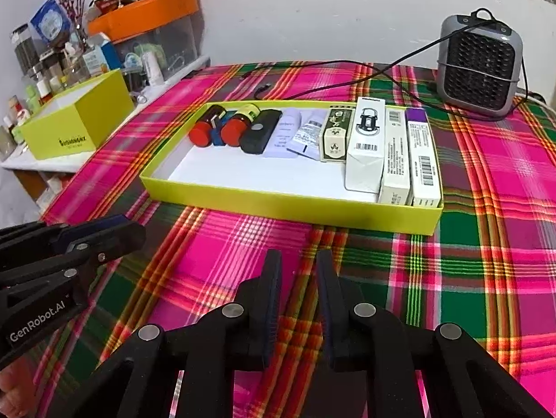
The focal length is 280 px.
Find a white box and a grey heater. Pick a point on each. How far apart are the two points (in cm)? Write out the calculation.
White box: at (365, 152), depth ≈ 21.6 cm
Grey heater: at (479, 60), depth ≈ 28.1 cm
Offset in the image plane ≈ 22.7 cm
Depth offset = 28.1 - 21.6 = 6.5 cm
Total distance = √(offset in the image plane² + depth offset²) = √(22.7² + 6.5²) = 23.6 cm
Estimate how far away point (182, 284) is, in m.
0.199
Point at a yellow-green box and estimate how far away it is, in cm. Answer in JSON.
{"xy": [83, 115], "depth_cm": 34.9}
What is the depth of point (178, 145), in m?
0.306
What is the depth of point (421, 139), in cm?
23.6
